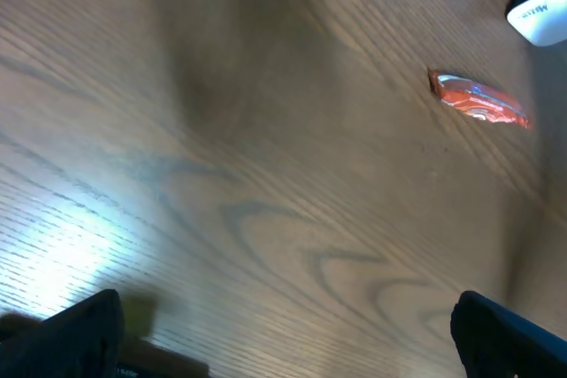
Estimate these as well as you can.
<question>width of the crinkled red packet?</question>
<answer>roughly 43 mm</answer>
